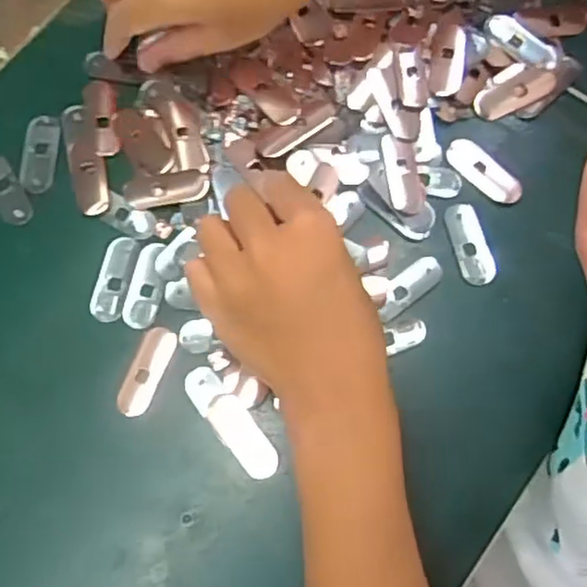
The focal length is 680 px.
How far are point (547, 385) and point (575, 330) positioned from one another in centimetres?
3.6

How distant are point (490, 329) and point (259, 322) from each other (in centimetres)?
14.8

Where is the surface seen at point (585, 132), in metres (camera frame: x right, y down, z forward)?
(0.179, -0.099, 0.415)

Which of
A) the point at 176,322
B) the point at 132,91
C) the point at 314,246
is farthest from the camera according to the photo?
the point at 132,91

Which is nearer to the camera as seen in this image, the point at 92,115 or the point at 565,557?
the point at 565,557

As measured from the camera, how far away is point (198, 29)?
0.38m

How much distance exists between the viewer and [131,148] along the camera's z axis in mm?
411

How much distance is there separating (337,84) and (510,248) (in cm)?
14.1

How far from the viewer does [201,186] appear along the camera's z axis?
15.75 inches

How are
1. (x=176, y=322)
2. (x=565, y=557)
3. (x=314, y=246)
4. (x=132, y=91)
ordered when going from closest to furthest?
(x=314, y=246)
(x=565, y=557)
(x=176, y=322)
(x=132, y=91)

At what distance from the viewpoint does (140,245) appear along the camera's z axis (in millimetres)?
392

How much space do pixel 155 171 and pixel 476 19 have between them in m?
0.22

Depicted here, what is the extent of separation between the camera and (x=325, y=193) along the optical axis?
0.40m

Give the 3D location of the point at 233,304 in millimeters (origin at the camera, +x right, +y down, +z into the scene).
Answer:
(-28, 5, 319)

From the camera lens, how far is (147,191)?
1.319 ft

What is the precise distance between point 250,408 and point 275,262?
0.10 m

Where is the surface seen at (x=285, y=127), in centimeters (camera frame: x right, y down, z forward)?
(-0.5, -9.8, 40.1)

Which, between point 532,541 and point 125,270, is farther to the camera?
point 125,270

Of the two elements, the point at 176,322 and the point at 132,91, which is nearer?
the point at 176,322

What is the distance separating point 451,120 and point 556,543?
0.25 metres

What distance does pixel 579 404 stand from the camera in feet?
1.08

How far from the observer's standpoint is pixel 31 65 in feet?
1.41

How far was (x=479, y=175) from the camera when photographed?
405 millimetres
